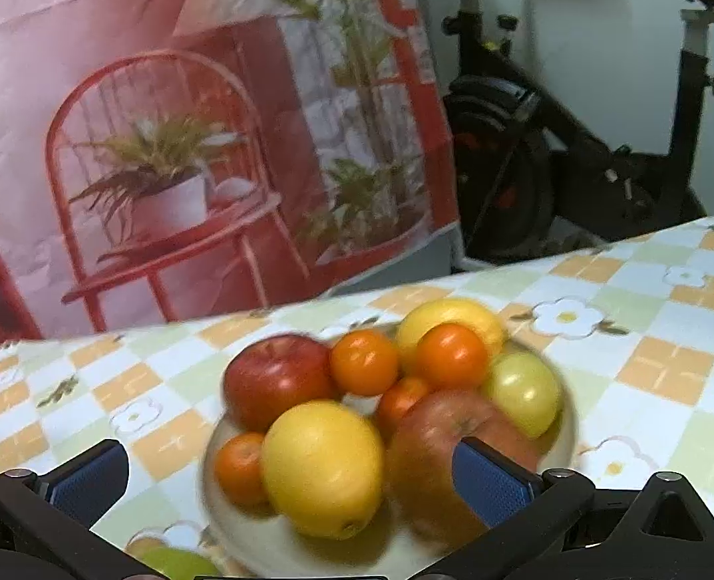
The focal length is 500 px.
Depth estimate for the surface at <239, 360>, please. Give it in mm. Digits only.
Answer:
263
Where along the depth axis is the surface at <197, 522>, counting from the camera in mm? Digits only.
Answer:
237
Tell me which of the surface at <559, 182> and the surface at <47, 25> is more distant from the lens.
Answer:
surface at <559, 182>
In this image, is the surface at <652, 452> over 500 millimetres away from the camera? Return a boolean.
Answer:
false
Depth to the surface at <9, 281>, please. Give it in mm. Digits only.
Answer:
683
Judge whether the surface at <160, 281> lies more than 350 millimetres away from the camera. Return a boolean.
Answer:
true
